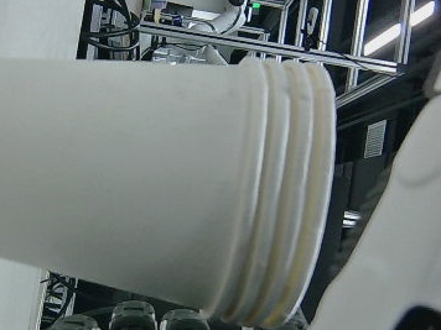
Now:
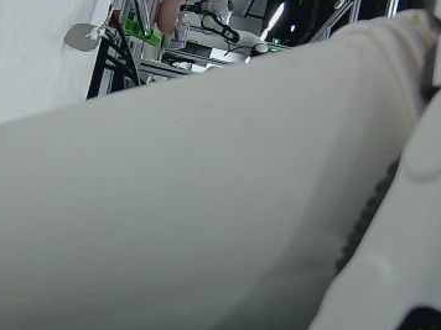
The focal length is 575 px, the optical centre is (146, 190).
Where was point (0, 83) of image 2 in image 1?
out of view
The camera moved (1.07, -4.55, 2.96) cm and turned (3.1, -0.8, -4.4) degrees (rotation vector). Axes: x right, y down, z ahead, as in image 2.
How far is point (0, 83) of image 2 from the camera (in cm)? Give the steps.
In image 1: out of view, so can't triangulate
Depth by eye ≈ 26.2 cm
